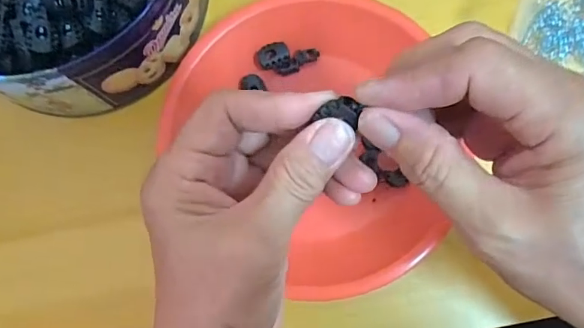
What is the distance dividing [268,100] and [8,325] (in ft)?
0.928

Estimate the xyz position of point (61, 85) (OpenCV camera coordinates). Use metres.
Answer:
(-0.139, -0.047, 0.283)

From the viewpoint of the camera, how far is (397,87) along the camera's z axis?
6.71 inches

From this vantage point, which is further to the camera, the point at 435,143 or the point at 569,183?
the point at 435,143

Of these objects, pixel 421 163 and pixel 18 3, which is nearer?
pixel 421 163

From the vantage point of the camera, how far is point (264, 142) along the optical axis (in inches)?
8.60

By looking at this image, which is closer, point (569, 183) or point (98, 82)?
point (569, 183)

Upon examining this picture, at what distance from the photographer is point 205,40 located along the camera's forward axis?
1.038ft

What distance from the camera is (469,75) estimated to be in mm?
156

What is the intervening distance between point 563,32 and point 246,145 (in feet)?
0.785

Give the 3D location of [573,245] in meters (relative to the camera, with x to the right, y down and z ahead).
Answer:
(0.092, 0.027, 0.155)

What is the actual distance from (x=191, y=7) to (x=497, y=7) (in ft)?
0.682

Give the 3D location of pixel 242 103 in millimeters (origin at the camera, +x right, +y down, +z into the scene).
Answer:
(-20, -24, 189)

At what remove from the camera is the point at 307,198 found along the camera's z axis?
0.185 metres

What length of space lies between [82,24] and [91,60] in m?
0.032

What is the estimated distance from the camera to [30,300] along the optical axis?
355mm

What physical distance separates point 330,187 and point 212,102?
0.208 feet

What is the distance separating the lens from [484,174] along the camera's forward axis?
16.9 centimetres

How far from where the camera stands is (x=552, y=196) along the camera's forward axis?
0.155m

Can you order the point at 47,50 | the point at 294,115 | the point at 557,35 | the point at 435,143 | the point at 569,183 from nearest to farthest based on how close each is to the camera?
the point at 569,183
the point at 435,143
the point at 294,115
the point at 47,50
the point at 557,35

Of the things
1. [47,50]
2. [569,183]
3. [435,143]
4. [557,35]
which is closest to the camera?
[569,183]

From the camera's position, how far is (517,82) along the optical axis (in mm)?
152

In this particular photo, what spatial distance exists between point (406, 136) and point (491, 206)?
3.9 centimetres
